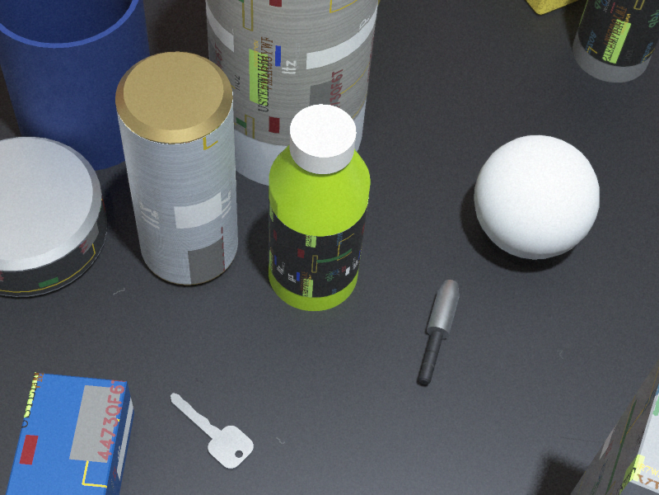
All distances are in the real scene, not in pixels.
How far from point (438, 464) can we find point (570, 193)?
0.153m

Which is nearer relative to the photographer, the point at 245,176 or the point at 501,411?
the point at 501,411

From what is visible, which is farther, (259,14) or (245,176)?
(245,176)

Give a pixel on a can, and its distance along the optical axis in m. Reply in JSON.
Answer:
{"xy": [180, 164], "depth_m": 0.525}

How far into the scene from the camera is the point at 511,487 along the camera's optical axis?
57.2 cm

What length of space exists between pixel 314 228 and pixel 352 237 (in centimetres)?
2.8

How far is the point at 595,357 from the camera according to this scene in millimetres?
612

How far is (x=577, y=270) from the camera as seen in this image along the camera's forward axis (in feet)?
2.099

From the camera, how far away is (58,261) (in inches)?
23.39

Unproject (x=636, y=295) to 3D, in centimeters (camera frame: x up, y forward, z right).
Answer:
(-2.6, 63.3, 16.8)

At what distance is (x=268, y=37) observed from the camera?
1.818ft

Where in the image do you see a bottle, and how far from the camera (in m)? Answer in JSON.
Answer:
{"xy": [317, 210], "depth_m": 0.540}

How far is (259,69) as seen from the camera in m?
0.576

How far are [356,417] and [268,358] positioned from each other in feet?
0.182

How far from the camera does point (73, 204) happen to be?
60.5cm

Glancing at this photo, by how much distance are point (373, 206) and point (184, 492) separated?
7.67 inches

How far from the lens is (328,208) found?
540 mm

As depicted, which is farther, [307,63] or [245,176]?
[245,176]

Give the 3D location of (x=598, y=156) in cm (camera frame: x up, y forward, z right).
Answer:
(5.4, 68.2, 15.9)
